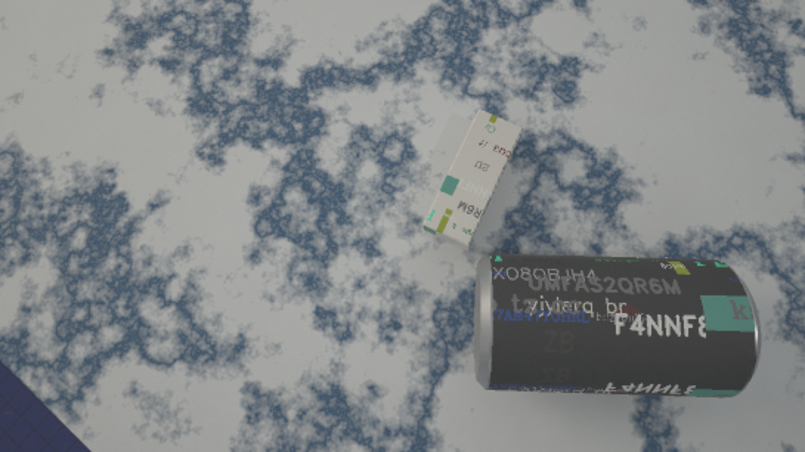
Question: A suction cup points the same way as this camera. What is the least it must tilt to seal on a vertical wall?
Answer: about 78°

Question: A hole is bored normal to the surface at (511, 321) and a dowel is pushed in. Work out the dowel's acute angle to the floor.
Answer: about 89°

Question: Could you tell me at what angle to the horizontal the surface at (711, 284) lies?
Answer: about 35°

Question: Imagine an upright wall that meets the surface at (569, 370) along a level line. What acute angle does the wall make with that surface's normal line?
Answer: about 39°

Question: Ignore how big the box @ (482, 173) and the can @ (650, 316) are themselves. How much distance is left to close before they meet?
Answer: about 0.011 m

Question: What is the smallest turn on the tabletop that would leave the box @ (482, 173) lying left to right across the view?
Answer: about 64°

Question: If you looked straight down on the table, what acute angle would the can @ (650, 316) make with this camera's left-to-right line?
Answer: about 3°

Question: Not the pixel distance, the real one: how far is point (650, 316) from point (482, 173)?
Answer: about 0.113 m

